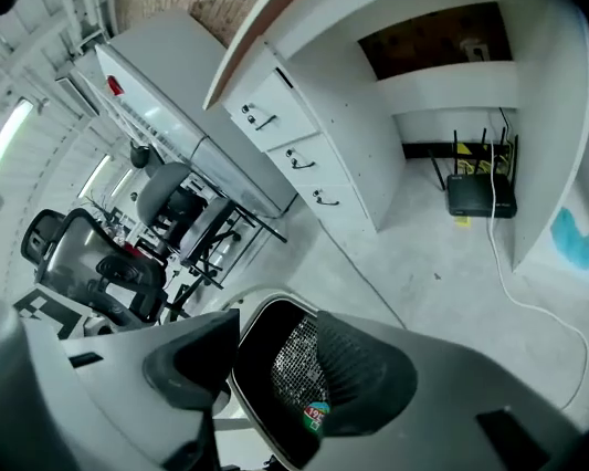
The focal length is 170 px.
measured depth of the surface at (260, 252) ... 1.073 m
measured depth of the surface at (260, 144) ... 0.562 m
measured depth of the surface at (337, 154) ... 0.430 m
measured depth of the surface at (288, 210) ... 1.146 m
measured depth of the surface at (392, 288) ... 0.519 m
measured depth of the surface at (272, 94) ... 0.335 m
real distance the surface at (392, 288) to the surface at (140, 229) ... 2.346 m
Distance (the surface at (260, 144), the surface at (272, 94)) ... 0.239 m
